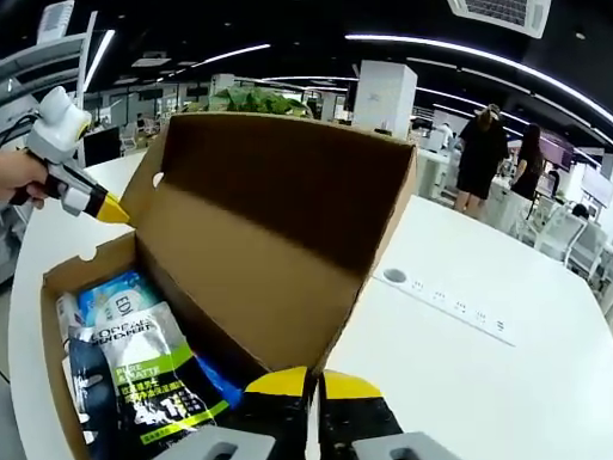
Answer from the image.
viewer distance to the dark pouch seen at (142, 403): 11.9 cm
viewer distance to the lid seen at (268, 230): 18.3 cm
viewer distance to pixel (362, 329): 30.1 cm
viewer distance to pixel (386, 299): 35.8 cm
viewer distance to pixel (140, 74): 444.0 cm
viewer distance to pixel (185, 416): 12.3 cm
